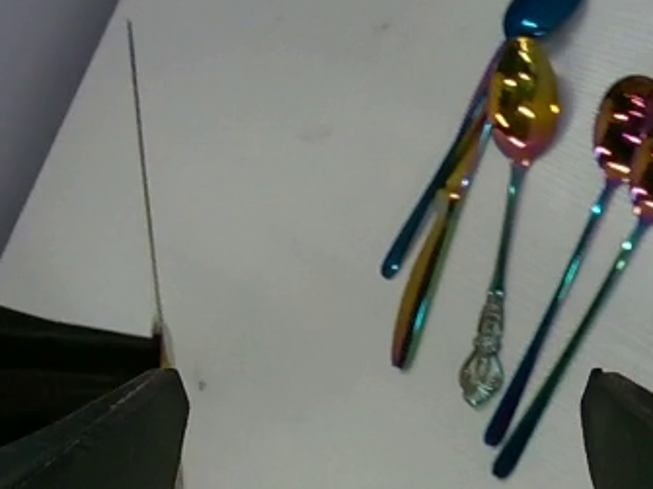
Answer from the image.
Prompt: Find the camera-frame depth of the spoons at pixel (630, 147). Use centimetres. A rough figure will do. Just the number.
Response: 38

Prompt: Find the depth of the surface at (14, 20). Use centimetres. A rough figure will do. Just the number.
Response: 68

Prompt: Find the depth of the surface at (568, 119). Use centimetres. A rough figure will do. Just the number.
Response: 42

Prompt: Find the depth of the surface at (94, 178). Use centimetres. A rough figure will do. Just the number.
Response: 66

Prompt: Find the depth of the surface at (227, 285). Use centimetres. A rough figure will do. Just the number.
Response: 55

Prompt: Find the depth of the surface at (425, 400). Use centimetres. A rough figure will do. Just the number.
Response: 44

